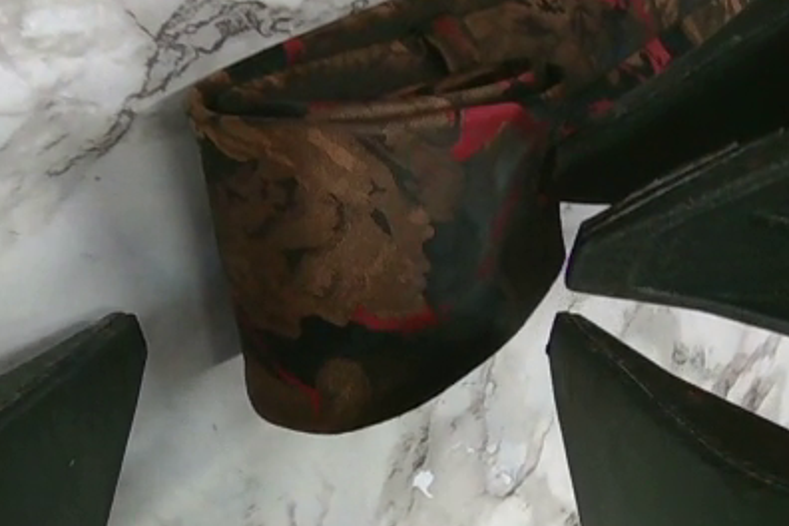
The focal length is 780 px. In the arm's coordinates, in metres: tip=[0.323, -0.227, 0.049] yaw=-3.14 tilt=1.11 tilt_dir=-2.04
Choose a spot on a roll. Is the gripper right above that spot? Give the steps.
Roll: pixel (375, 248)
Spot straight below the gripper: (345, 333)
Gap right in the image ≈ -0.001 m
Gap up in the image ≈ 0.016 m
Image right, in the arm's axes = (cos(yaw), sin(yaw)) = (cos(-3.14), sin(-3.14)) = (-1.000, -0.002)
Image up, in the arm's axes = (-sin(yaw), cos(yaw)) = (0.002, -1.000)
Move = gap right · image right + gap up · image up = -0.001 · (-1.000, -0.002) + 0.016 · (0.002, -1.000) = (0.001, -0.016) m
Target = tip + move = (0.323, -0.227) + (0.001, -0.016) = (0.324, -0.243) m
Length of the move = √(0.001² + (-0.016)²) = 0.016 m
Lined up (within 0.02 m)? 0.016 < 0.02, so yes
